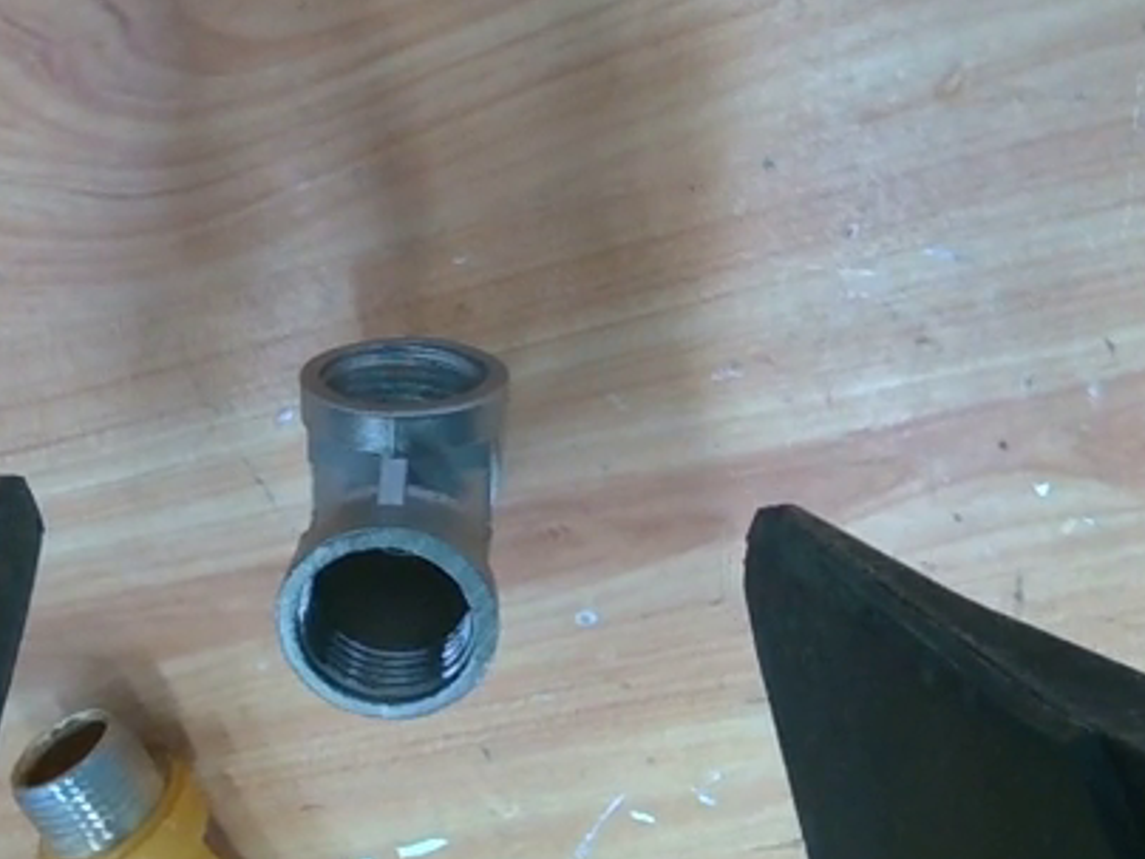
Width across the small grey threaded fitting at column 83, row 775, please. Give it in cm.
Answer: 1.9 cm
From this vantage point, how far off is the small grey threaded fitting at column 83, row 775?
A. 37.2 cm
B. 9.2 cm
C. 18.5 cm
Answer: C.
